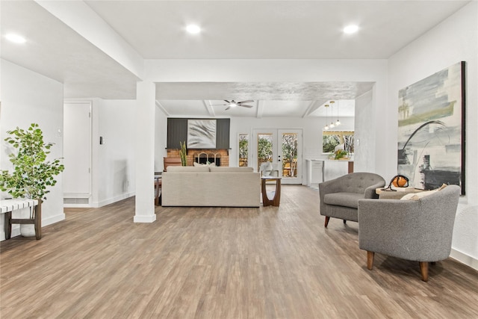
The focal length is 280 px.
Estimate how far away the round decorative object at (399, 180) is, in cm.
338.1
